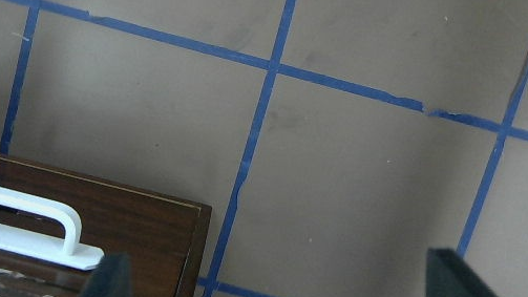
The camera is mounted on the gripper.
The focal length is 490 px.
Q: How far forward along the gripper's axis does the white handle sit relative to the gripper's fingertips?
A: 179 mm
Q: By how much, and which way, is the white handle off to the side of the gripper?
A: left 167 mm
